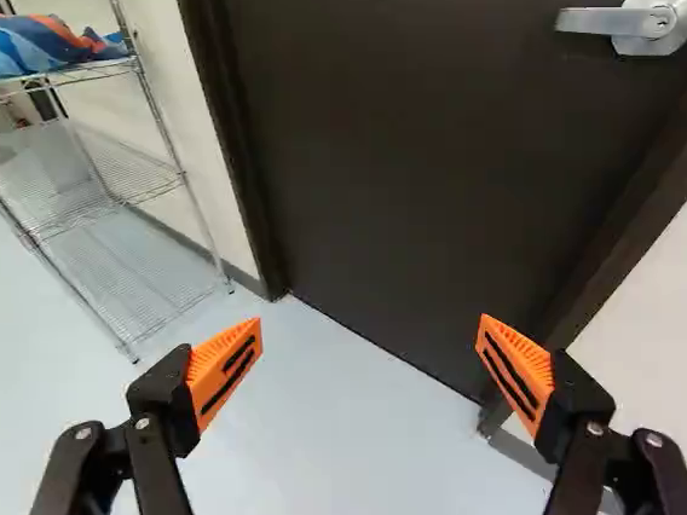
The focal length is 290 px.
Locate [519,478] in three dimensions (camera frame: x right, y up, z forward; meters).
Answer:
(0.474, -0.595, 0.728)

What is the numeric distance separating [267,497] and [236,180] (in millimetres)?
828

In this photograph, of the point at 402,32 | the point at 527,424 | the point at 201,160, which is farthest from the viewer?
the point at 201,160

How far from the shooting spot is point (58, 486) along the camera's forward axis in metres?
0.084

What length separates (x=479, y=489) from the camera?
71.2cm

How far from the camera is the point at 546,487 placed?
27.72 inches

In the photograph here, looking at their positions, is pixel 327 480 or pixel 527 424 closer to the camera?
pixel 527 424

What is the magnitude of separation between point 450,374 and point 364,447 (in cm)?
32.9

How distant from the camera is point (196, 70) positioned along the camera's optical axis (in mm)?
642

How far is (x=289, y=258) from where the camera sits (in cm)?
104.5

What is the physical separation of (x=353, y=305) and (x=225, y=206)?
533mm

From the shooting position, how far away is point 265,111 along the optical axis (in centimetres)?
69.1

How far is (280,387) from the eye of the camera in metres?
0.933

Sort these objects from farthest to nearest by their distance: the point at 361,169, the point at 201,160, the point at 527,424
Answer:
the point at 201,160
the point at 361,169
the point at 527,424

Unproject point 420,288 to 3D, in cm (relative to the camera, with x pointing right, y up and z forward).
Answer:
(19.8, -7.8, 72.5)

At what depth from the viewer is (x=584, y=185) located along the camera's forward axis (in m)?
0.392

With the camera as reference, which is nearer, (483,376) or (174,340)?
(483,376)

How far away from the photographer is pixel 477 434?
0.813m

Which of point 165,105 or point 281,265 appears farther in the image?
point 281,265

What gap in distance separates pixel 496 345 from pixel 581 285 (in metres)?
0.397

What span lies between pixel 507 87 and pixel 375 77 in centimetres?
21.5

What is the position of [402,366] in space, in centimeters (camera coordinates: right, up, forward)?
(20.2, -37.5, 97.3)

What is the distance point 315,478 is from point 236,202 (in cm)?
80.5
